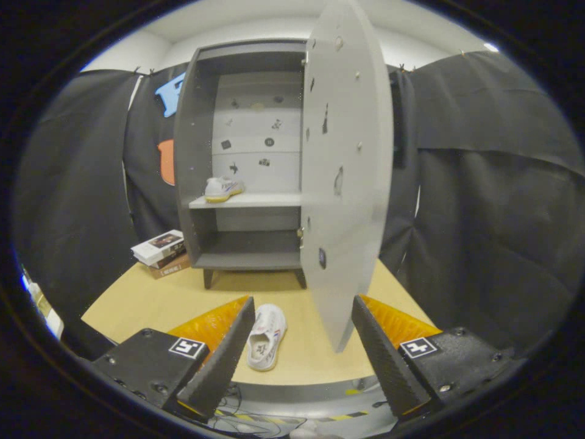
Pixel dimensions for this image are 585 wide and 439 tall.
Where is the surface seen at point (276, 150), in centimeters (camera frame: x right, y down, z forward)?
(-2.5, -12.6, 30.1)

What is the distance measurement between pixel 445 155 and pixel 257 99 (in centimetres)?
37.8

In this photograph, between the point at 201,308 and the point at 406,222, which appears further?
the point at 406,222

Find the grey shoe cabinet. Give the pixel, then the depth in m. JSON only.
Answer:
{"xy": [246, 153], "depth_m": 0.296}

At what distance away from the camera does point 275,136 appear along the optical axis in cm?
29.4

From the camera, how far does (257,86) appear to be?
25.8 centimetres

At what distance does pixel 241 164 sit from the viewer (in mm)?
300

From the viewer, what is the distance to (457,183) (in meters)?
0.29

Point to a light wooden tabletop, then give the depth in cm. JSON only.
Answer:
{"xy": [159, 304], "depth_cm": 21.0}

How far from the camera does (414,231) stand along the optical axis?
1.396ft

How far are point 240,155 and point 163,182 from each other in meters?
0.21

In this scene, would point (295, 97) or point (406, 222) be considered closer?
point (295, 97)

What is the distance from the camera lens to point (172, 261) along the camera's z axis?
0.927ft

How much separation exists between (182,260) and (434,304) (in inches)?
21.45

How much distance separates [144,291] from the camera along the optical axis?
0.750ft

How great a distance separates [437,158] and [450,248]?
0.727ft

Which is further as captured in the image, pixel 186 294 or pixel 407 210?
pixel 407 210

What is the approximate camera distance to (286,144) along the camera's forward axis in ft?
0.98

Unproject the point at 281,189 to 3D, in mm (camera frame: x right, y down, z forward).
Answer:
(-18, -56, 317)
